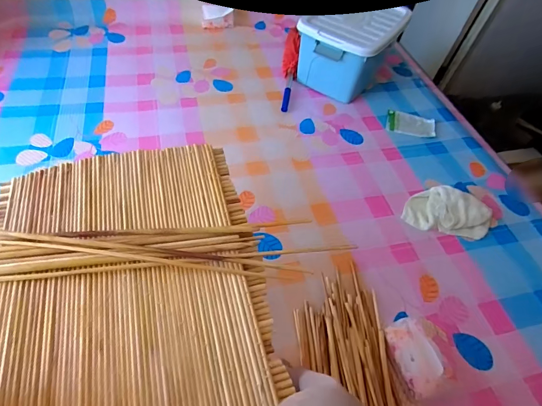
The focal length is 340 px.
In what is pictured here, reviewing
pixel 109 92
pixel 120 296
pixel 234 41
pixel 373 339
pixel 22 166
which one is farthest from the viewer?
pixel 234 41

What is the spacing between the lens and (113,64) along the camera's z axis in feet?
3.944

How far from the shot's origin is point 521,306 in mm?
883

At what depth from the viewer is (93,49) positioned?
4.044ft

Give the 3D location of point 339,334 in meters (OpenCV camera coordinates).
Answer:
(0.146, 0.285, 0.743)

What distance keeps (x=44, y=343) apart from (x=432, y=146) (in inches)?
45.73

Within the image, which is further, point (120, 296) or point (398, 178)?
point (398, 178)

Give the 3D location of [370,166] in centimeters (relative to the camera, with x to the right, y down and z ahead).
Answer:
(31.1, -11.5, 109.2)

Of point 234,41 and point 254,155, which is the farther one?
point 234,41

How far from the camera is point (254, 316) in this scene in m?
0.517

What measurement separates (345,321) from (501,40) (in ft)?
6.289

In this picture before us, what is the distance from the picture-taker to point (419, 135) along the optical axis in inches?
46.31

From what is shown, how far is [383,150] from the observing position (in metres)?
1.131

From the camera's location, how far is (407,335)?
0.721 meters

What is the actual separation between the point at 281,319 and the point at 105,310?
0.408 meters

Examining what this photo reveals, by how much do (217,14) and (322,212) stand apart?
3.214ft

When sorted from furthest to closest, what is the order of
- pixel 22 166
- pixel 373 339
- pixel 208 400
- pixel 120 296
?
pixel 22 166
pixel 373 339
pixel 120 296
pixel 208 400

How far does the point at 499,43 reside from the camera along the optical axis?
74.83 inches

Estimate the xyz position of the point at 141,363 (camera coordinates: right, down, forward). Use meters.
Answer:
(-0.180, 0.222, 0.459)

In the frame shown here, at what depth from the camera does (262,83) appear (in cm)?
124.1

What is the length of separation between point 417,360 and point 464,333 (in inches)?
7.77

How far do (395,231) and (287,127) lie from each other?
477 mm

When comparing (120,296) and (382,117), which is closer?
(120,296)
